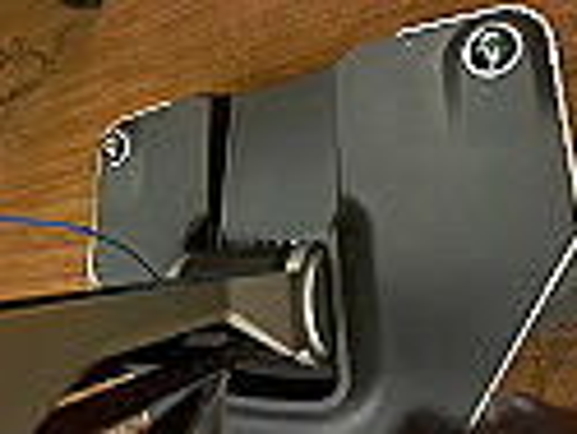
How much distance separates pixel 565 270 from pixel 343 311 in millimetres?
204

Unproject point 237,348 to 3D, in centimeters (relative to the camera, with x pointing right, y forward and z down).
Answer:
(-4.0, 33.1, 10.4)

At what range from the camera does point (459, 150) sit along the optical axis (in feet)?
1.37

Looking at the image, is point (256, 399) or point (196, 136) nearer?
point (256, 399)

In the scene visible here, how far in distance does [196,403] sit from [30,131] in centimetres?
118.5

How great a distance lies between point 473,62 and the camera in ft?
1.36

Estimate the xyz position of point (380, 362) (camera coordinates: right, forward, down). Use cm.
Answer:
(9.1, 40.8, 14.4)

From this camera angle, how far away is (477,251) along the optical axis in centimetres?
39.3

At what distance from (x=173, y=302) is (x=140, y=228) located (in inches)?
15.13

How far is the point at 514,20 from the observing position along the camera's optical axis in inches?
16.01

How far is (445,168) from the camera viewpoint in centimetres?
42.2

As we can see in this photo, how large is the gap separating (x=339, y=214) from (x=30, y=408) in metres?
0.34

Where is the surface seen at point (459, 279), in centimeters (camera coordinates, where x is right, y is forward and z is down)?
(16.5, 39.5, 6.0)

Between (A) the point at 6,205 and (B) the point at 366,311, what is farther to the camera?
(A) the point at 6,205

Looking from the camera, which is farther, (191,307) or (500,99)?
(500,99)

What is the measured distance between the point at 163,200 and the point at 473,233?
16.35 inches

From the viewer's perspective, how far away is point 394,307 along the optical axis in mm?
414

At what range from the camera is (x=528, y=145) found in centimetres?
38.9

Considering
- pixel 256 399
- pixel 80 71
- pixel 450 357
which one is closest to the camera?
pixel 450 357

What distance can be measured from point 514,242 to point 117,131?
57.0cm

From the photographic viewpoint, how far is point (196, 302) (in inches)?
11.30

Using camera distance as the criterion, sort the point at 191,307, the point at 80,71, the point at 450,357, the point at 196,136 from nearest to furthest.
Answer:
the point at 191,307, the point at 450,357, the point at 196,136, the point at 80,71

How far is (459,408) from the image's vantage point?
14.83 inches
